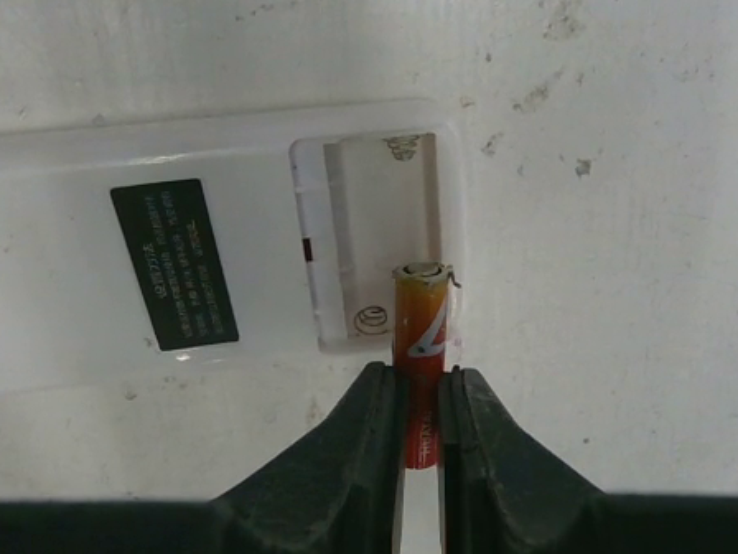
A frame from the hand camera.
What distance is pixel (25, 469) from the camera at? (Unit: m) Use a full sentence.
The distance from the camera to pixel (25, 469) comes out to 0.191 meters.
please estimate depth for pixel (22, 429)
(Unit: m) Tell me briefly.
Looking through the camera, pixel (22, 429) is about 0.185 meters away.
does pixel (251, 394) exceed 0.3 meters in distance from the camera
(Y/N)
N
Please determine whether pixel (98, 27) is closer to the camera than pixel (565, 206). (Y/N)
Y
What's the 3D distance pixel (25, 469) to pixel (22, 429)? (Unit: m) Tell me briefly.
As the crow flies, pixel (25, 469) to pixel (22, 429) is 0.013 meters.
Which has the larger depth value, pixel (219, 480) or pixel (173, 68)? Use a full sentence.
Of pixel (219, 480) and pixel (173, 68), the one with the larger depth is pixel (219, 480).
